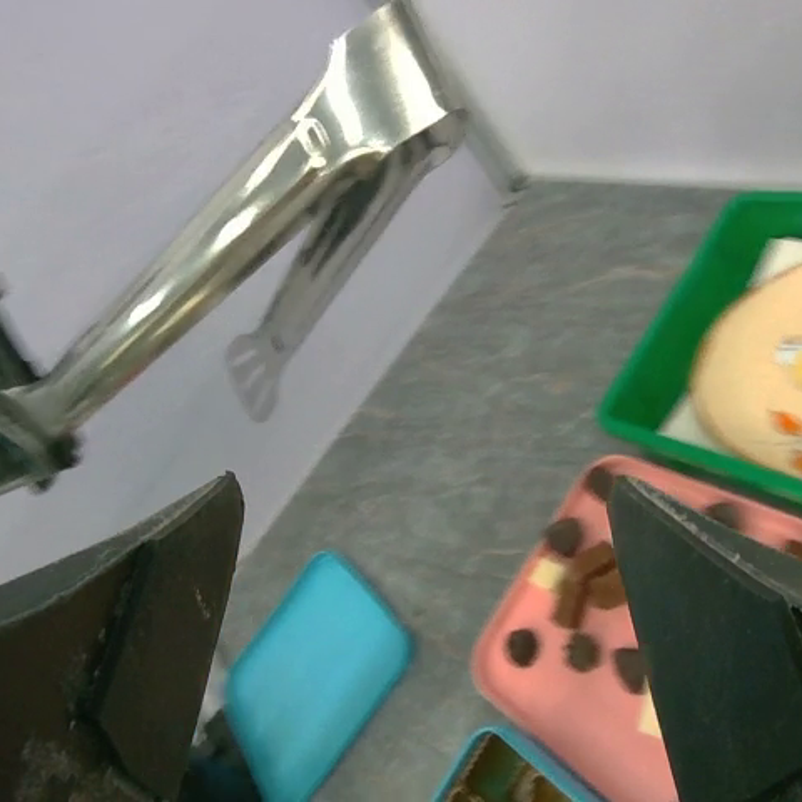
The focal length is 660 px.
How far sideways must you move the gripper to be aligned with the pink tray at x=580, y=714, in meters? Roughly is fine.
Right by 0.11m.
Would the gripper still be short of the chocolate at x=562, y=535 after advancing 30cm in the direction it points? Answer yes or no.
No.
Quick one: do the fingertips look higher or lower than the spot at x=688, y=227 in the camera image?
Lower.
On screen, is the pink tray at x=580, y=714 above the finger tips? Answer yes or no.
No.
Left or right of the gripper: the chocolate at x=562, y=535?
Right.
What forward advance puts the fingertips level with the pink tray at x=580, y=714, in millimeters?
About 48mm.
